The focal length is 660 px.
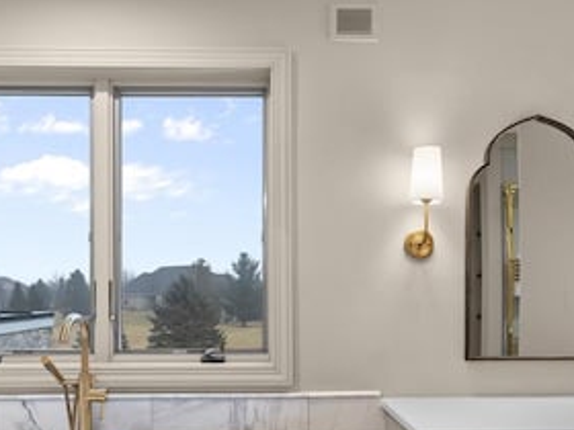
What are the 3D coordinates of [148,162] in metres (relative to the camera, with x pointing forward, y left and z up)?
(2.73, 0.57, 0.20)

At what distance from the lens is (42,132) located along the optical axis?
272 centimetres

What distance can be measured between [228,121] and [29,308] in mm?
1121

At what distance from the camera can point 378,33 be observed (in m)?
2.62

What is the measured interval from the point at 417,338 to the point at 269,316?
1.87 feet

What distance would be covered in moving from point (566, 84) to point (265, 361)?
5.16 feet

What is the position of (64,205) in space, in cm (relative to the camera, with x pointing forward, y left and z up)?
(268, 91, 3)

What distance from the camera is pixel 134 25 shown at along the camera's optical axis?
2580mm

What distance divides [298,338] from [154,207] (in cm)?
81

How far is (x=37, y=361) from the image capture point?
248 centimetres

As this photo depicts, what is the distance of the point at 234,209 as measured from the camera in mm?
2738

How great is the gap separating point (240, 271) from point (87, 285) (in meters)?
0.63

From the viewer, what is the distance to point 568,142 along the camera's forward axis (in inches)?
103

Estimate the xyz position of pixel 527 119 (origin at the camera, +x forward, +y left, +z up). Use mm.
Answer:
(2604, -913, 350)

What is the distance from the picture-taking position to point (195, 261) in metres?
2.70

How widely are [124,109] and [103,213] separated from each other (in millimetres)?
451

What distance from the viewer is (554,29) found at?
2665 mm

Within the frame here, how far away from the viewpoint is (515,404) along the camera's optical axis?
7.66ft
